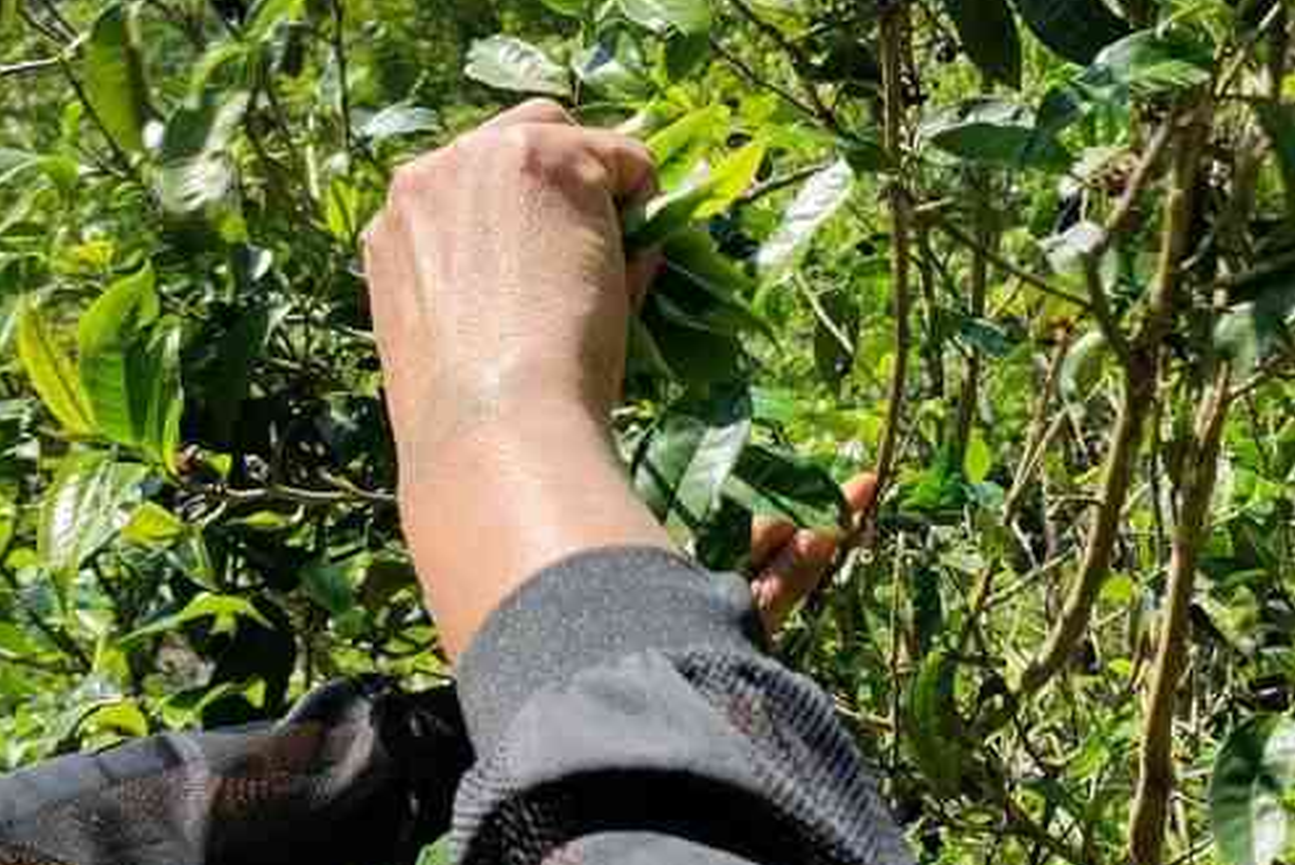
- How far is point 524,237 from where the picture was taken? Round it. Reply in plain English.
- The estimated depth of point 524,237 from the camera is 98 cm.
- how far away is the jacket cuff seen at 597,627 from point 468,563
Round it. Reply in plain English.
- Point 468,563 and the jacket cuff seen at 597,627 sit about 7 cm from each other.
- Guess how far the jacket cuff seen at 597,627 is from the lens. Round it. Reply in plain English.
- The distance between the camera and the jacket cuff seen at 597,627 comes out to 85 cm.
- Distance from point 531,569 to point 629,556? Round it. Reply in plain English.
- Point 629,556 and point 531,569 sit about 3 cm from each other.
